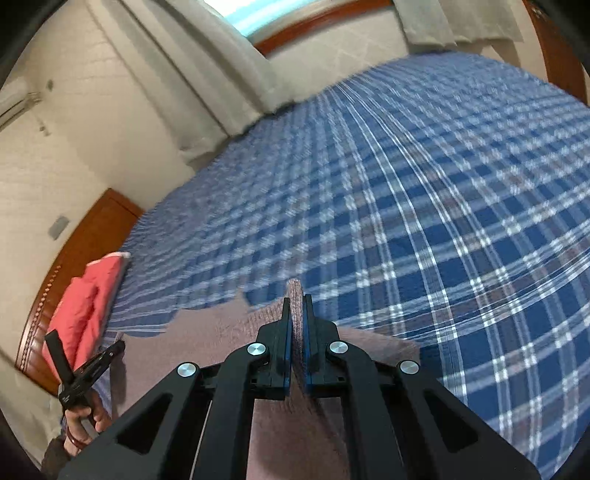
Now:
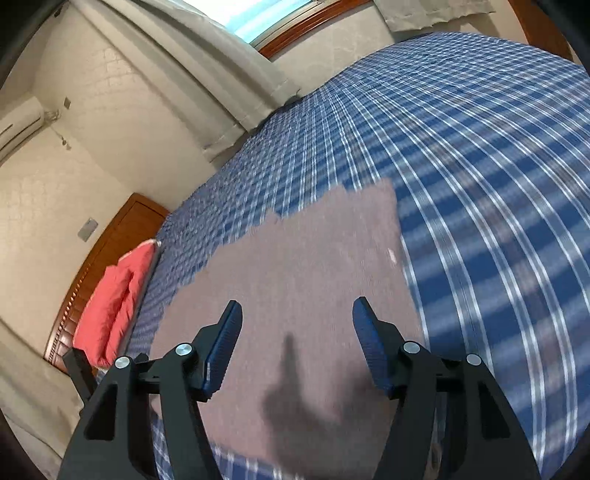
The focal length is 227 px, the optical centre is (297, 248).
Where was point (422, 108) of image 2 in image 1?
[465, 177]
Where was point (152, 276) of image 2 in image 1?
[118, 291]
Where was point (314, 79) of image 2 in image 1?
[313, 84]
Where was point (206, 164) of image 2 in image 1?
[182, 166]
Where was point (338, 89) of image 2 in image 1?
[341, 103]
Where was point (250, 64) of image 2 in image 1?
[243, 61]
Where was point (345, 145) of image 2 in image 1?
[349, 211]
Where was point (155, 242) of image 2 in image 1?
[122, 255]
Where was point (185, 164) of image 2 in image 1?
[162, 164]
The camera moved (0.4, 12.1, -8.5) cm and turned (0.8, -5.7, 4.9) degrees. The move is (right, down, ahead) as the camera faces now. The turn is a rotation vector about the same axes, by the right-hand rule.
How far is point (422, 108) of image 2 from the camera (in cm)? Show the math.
Same point in image 1: (465, 177)
Lens distortion: too large to triangulate
Depth by eye ≈ 25.4 cm
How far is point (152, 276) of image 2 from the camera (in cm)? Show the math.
Same point in image 1: (118, 291)
Lens distortion: too large to triangulate
Depth by eye ≈ 85.2 cm
